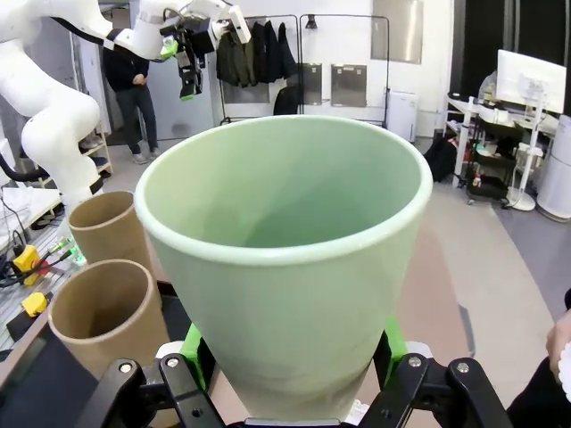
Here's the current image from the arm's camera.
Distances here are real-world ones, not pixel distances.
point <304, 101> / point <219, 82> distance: 4 feet
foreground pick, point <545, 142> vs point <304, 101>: Point <545, 142>
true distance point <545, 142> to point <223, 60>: 12 feet
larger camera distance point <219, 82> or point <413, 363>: Point <219, 82>
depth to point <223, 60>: 11 feet
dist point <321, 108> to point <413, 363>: 13 feet
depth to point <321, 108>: 13 feet
